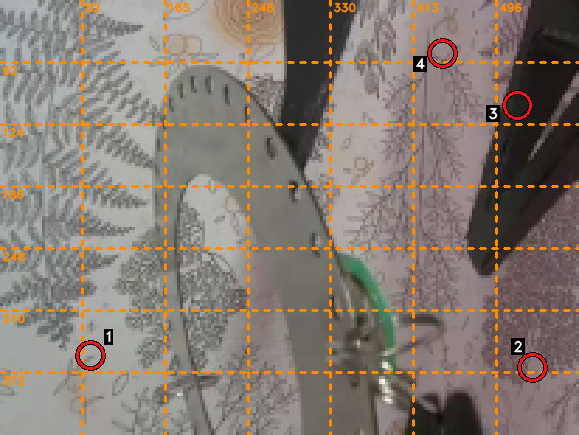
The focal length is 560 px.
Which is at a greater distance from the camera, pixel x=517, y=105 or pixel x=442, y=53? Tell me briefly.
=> Farther: pixel x=442, y=53
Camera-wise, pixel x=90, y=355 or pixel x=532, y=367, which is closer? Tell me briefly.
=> Pixel x=90, y=355, it seems.
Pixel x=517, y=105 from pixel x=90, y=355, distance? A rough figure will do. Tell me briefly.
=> It's about 23 centimeters.
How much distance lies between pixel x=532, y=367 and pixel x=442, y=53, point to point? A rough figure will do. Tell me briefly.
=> Estimated: 20 centimeters.
